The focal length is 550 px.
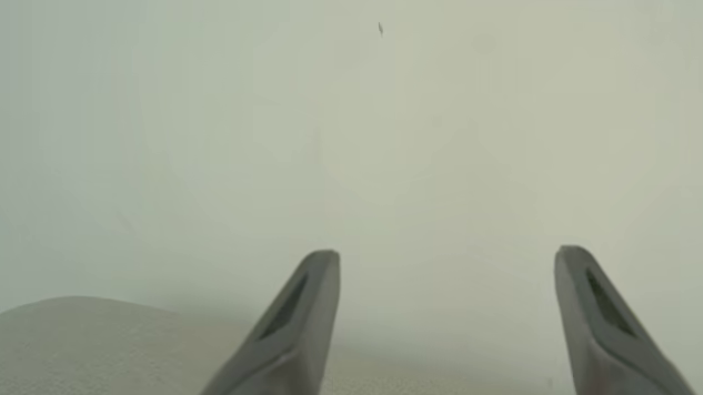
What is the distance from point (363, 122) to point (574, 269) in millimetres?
433

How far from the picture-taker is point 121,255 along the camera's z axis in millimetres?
791

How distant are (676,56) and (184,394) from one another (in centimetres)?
44.5

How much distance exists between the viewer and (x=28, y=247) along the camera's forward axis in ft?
2.994

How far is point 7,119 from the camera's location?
2.700 ft

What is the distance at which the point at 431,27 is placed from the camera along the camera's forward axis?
45.7cm

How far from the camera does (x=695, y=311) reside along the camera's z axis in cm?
39.6

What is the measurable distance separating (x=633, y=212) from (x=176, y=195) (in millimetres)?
514

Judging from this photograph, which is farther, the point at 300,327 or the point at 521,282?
the point at 521,282

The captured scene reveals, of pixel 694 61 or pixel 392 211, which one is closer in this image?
pixel 694 61

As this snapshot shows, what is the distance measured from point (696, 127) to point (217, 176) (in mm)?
487

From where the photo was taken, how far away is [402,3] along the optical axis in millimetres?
466

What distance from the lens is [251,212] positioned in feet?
2.080

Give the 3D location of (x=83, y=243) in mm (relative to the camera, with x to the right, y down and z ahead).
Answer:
(-362, 67, 828)

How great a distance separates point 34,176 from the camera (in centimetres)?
83.5

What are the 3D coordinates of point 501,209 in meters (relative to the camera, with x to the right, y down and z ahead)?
(0.132, 0.009, 0.467)

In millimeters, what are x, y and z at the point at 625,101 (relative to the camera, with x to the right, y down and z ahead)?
(205, -75, 385)

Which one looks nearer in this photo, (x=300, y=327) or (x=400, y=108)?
(x=300, y=327)

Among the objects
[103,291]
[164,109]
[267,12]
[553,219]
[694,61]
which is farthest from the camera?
[103,291]

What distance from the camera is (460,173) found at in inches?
18.86

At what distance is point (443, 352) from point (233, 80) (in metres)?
0.349

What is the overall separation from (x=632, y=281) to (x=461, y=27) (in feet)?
0.836

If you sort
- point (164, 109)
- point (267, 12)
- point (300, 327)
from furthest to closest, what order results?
point (164, 109) → point (267, 12) → point (300, 327)
